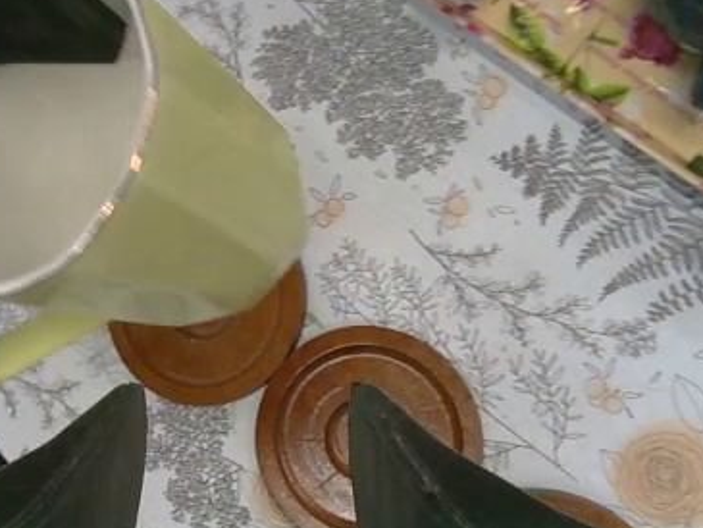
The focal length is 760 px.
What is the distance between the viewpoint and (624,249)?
362mm

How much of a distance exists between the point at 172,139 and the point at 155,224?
19 mm

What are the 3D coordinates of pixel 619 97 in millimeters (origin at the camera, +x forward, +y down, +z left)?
(367, -76, -121)

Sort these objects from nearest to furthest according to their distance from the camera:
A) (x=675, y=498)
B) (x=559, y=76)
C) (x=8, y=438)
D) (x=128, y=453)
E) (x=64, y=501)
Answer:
(x=64, y=501) < (x=128, y=453) < (x=675, y=498) < (x=559, y=76) < (x=8, y=438)

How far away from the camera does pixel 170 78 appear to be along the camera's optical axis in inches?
6.18

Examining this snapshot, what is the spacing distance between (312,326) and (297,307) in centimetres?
1.5

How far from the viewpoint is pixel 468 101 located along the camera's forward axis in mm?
384

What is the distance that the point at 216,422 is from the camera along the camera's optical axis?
389 mm

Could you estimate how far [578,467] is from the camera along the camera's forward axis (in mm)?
354

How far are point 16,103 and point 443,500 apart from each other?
0.161m

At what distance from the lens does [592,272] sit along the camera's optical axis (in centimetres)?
36.4

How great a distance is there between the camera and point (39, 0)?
16.5cm

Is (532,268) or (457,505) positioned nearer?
(457,505)

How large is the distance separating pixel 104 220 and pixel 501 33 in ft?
0.922

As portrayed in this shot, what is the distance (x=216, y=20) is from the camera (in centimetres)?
41.6

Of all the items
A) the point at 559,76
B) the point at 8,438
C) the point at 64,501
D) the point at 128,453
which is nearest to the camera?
the point at 64,501

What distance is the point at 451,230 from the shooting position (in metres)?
0.378

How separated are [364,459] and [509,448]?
0.824 feet

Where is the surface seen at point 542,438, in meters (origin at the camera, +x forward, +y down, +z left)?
(0.359, 0.081, -0.087)

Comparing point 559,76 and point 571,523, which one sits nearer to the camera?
point 571,523

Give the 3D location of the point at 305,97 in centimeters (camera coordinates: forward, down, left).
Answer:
(40.1, -8.7, 2.5)

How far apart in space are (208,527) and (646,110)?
29.2 cm
